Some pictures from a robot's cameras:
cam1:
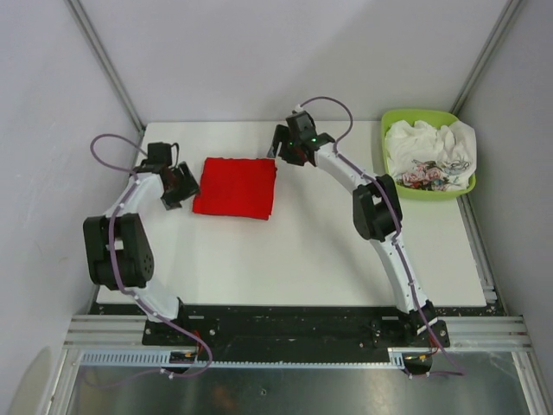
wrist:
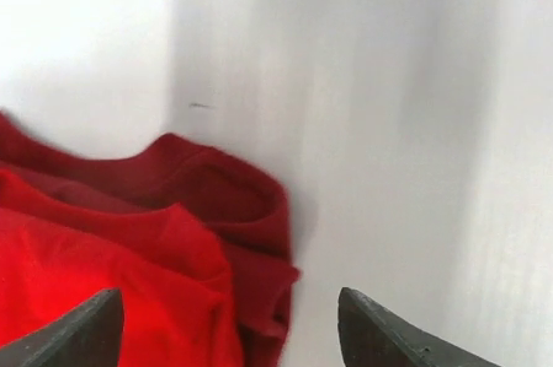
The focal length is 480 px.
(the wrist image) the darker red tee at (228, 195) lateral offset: left: 0.1cm
